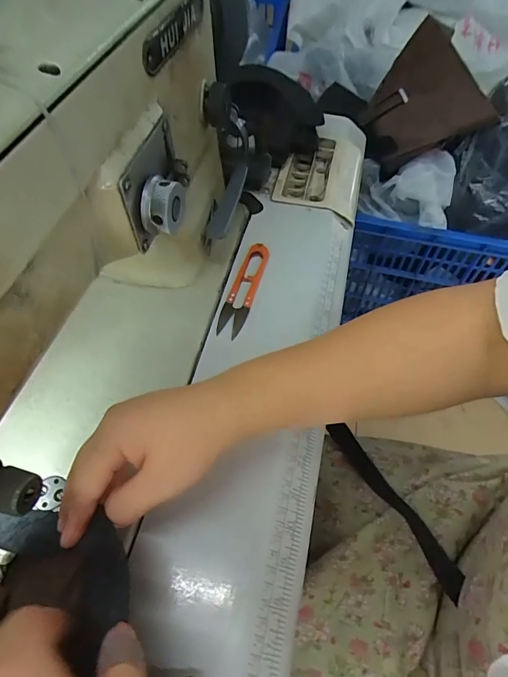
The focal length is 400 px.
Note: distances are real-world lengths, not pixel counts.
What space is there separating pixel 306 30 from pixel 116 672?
57.50 inches

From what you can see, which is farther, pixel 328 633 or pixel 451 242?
pixel 451 242

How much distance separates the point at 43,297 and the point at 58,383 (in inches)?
6.19

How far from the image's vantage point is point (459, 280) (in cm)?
70.6

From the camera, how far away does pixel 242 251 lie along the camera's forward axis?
1.408 ft

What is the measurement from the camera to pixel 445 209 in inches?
25.67

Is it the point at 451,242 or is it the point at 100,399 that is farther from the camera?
the point at 451,242

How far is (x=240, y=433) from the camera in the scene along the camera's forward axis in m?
0.249

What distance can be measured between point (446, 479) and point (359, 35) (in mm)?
900

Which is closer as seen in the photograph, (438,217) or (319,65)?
(438,217)

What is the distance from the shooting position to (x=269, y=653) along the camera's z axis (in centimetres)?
26.1

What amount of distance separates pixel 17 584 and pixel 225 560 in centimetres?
13.6

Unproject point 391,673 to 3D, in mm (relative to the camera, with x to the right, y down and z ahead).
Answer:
(128, 312, 370)

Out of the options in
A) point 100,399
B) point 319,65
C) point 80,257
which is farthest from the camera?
point 319,65

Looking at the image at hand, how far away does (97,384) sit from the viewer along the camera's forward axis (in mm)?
350

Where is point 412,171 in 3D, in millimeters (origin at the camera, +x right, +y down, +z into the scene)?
(247, -261, 623)

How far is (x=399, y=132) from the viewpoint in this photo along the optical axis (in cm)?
63.4

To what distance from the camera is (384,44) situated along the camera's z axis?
2.575 feet

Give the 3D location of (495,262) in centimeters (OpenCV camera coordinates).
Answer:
(41.1, -12.9, 67.5)

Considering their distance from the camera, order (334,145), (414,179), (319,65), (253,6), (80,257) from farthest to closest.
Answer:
(253,6) → (319,65) → (414,179) → (334,145) → (80,257)

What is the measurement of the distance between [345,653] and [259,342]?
30.5 centimetres

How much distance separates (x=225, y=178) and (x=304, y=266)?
138mm

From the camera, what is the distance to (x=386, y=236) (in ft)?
2.210
